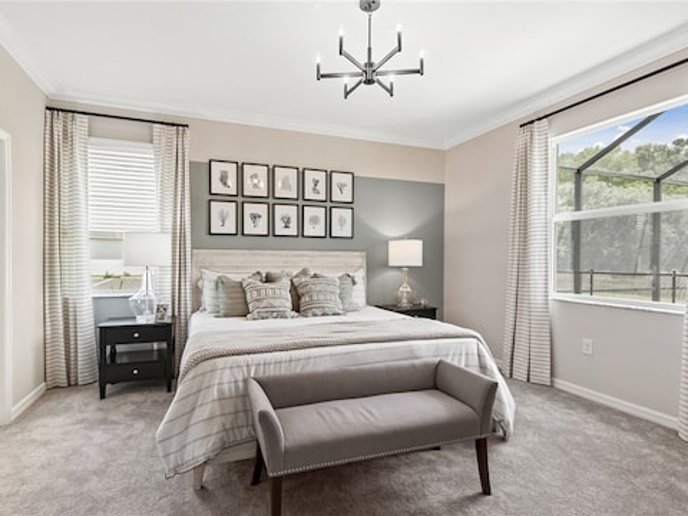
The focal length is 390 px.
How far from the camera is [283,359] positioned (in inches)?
91.7

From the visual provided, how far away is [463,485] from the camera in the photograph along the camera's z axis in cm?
217

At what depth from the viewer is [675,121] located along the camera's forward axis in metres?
3.10

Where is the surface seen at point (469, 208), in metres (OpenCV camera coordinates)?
(1.54, -0.61, 4.93)

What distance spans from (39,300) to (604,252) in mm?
5116

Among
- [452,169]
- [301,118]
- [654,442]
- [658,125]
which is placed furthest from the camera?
[452,169]

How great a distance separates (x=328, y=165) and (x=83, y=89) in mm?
2582

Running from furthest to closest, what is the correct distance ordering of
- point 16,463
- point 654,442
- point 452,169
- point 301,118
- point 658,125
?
point 452,169 → point 301,118 → point 658,125 → point 654,442 → point 16,463

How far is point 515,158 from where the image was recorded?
13.8 ft

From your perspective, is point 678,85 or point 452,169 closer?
point 678,85

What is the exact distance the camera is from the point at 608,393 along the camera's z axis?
135 inches

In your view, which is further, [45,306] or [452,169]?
[452,169]

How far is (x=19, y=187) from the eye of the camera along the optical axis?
3.00 meters

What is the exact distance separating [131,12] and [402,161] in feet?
11.2

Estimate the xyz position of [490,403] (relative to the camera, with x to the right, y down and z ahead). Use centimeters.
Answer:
(77, 77, 210)

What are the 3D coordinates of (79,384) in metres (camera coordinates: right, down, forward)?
(-2.53, 1.21, 3.61)

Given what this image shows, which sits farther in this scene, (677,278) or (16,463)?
(677,278)

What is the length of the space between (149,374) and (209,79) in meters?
2.72

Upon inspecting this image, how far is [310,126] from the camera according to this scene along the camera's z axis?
15.0 feet

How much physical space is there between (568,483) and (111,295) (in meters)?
4.07

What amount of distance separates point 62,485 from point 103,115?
3271mm

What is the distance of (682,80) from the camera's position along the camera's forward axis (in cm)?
295

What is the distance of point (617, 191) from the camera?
3.54 metres
